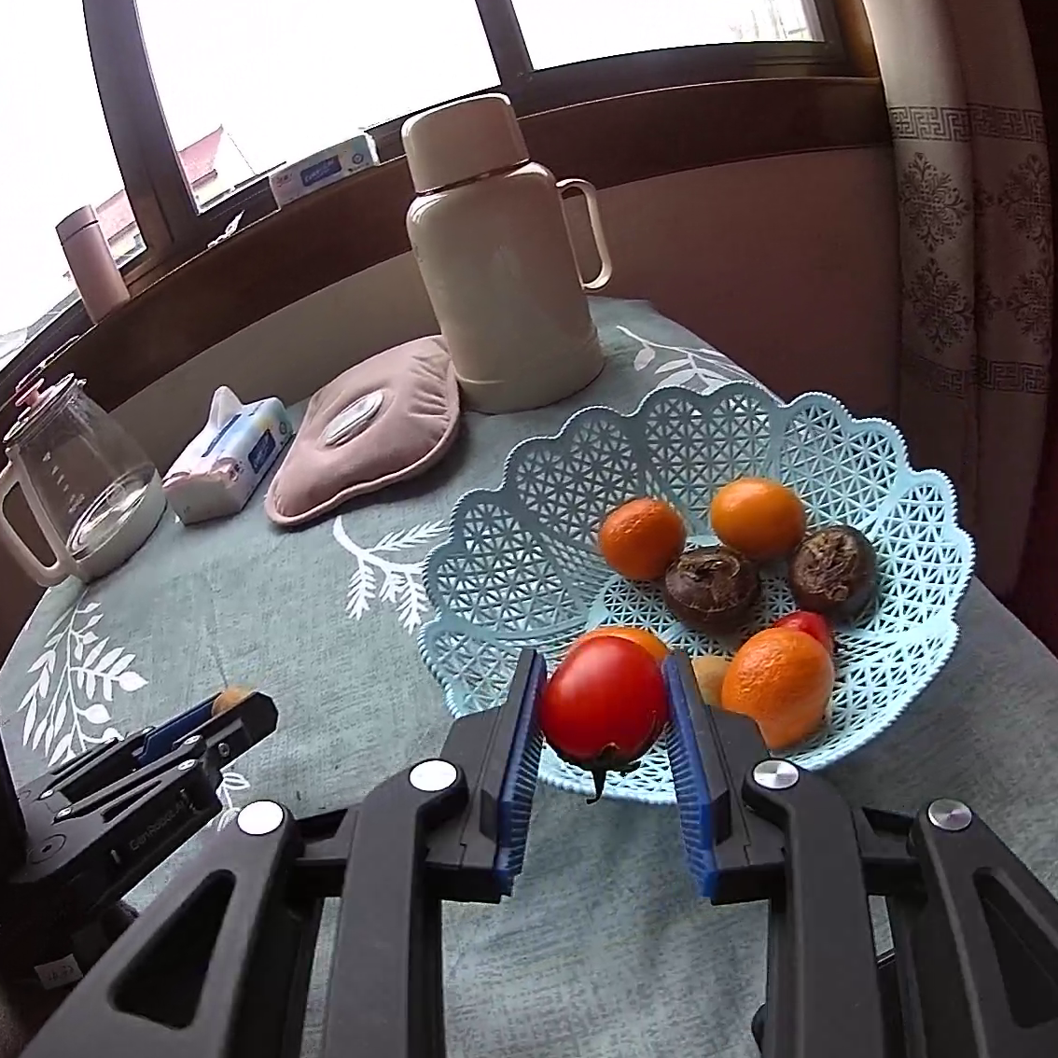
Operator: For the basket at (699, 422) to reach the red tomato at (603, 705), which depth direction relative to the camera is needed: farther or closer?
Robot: closer
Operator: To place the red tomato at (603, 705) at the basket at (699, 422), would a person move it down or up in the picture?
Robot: up
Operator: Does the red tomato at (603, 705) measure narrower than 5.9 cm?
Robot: yes
